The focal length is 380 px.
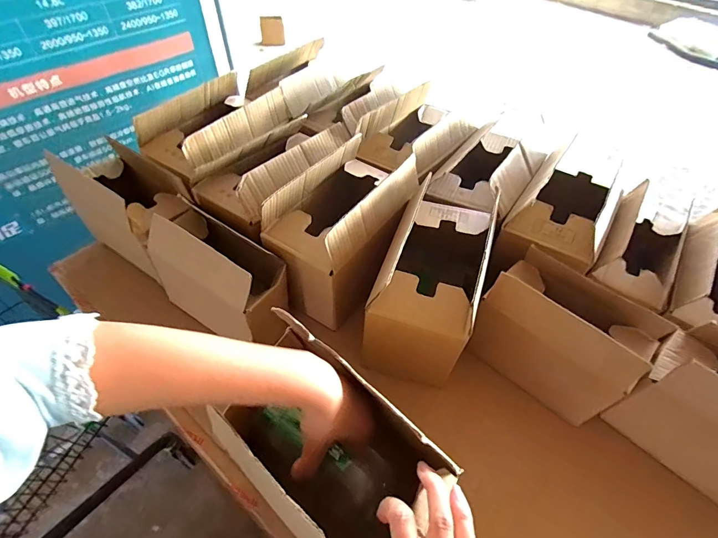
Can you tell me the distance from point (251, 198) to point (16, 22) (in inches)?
23.75

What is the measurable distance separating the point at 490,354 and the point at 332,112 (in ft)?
1.79

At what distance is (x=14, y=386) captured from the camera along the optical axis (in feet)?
0.67

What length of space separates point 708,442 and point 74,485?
1492 mm

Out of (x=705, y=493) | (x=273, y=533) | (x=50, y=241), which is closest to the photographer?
(x=273, y=533)

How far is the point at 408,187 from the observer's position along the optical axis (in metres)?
0.58

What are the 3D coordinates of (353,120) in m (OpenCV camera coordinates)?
(-0.010, -0.263, 0.665)

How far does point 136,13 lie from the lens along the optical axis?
0.81 m

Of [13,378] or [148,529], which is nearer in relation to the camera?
[13,378]

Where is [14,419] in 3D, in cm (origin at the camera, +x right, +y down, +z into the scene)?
(-18.5, 8.1, 20.2)

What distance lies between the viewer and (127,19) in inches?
31.69

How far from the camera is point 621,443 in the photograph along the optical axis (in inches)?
22.68

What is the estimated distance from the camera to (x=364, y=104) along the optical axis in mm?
680

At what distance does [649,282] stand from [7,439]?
0.68 m

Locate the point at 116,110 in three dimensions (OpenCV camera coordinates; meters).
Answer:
(-0.565, -0.368, 0.876)

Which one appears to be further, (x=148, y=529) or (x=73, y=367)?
(x=148, y=529)

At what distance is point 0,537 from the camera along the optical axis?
0.69 m

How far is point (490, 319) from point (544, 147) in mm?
2299

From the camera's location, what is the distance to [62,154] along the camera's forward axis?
2.782 ft

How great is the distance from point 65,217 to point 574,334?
43.30 inches

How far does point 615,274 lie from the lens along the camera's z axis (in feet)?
1.78

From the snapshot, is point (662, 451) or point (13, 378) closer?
point (13, 378)

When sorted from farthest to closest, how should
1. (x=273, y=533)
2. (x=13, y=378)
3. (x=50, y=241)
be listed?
1. (x=50, y=241)
2. (x=273, y=533)
3. (x=13, y=378)
